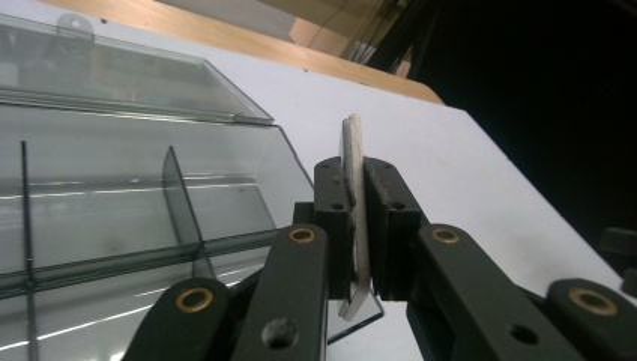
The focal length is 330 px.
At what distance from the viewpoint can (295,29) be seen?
153.7 cm

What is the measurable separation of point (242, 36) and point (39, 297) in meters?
0.348

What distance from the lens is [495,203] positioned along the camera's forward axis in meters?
0.417

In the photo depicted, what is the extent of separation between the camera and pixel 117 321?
0.131 meters

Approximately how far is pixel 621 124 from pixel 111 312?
116.1 centimetres

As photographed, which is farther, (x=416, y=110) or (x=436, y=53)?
(x=436, y=53)

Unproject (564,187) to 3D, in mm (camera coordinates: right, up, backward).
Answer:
(727, -19, -958)

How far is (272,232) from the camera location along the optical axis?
173 mm

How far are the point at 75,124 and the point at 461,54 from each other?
4.350 ft

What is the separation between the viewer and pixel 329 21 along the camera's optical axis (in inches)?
61.27

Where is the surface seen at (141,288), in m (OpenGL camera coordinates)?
(-0.078, -0.047, -0.143)

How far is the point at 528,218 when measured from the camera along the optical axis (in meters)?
0.446

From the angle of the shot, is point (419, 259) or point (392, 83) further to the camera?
point (392, 83)

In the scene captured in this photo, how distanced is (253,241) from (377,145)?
0.220 m

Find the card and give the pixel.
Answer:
(350, 142)

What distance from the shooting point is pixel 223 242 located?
156mm

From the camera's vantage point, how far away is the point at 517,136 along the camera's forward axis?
105.8 cm

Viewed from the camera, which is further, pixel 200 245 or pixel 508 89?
pixel 508 89
